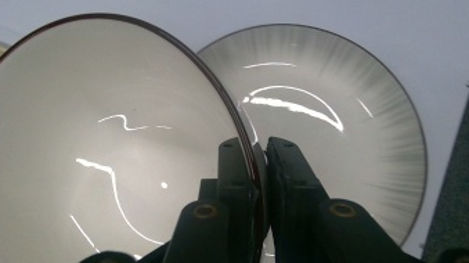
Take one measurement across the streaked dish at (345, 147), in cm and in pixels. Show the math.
True size ≈ 17.0 cm
Edge pixels: (225, 38), (425, 176)
Size in the image = sqrt((425 - 225)^2 + (176 - 38)^2) = 243 px
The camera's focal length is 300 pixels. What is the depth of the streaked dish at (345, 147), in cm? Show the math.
Distance = focal length * true size / size in the image = 300 * 17.0 / 243 = 21.0 cm
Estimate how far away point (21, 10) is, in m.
0.26
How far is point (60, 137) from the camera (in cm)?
15.8
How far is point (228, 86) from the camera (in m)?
0.23
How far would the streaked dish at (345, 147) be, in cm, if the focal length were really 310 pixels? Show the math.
Distance = focal length * true size / size in the image = 310 * 17.0 / 243 = 21.7 cm
